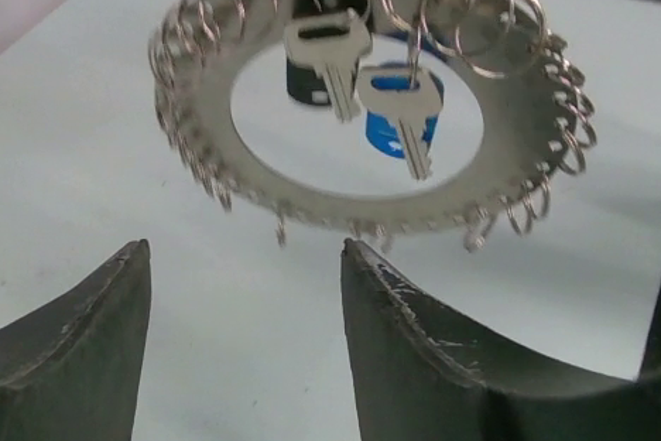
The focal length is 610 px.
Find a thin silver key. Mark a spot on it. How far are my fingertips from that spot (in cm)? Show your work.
Where the fingertips would meet: pixel (246, 258), depth ≈ 14.9 cm
Thin silver key: pixel (329, 38), depth ≈ 16.3 cm
Ahead = object depth - fingertip depth = 16.3 - 14.9 = 1.4 cm
Right of the fingertips ≈ 2.2 cm
Down from the fingertips ≈ -5.7 cm
Distance = √(ahead² + right² + down²) = √(1.4² + 2.2² + (-5.7)²) = 6.3 cm
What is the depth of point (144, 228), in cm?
53.1
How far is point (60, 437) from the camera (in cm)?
7.6
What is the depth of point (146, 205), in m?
0.548
